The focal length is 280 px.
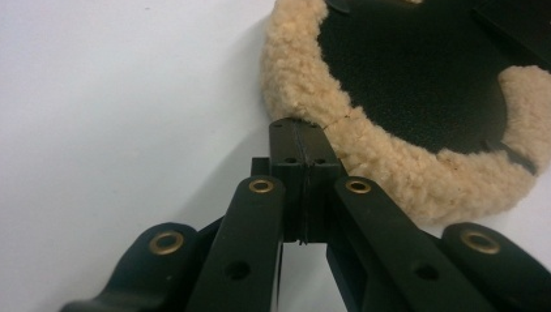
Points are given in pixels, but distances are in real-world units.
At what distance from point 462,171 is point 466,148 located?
1.5 centimetres

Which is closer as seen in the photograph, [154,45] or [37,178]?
[37,178]

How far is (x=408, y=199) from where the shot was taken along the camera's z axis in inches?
4.21

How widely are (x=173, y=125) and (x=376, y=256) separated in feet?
0.29

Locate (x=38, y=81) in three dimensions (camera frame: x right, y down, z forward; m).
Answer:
(-0.090, -0.028, 0.107)

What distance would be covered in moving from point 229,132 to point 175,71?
3.8 cm

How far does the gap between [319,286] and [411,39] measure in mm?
136

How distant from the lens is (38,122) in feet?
0.33

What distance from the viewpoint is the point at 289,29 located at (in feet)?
0.42

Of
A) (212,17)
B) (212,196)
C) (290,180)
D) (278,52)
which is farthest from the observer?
(212,17)

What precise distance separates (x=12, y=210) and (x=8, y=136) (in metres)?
0.03

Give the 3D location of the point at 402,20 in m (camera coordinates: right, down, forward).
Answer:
(0.073, -0.077, 0.160)

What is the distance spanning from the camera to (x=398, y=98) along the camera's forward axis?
131mm

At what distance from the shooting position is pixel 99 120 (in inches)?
4.14

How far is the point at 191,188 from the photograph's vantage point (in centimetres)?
10.1

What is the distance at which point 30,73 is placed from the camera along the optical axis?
0.352 feet

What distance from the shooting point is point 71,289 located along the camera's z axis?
0.08 meters

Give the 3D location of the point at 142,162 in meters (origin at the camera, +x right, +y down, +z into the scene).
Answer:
(-0.048, 0.002, 0.102)

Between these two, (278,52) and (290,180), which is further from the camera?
(278,52)

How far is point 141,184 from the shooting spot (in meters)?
0.10

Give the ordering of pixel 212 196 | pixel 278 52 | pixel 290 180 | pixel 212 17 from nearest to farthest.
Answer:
pixel 290 180 → pixel 212 196 → pixel 278 52 → pixel 212 17

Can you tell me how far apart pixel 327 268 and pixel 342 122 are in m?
0.06

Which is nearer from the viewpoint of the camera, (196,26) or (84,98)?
(84,98)
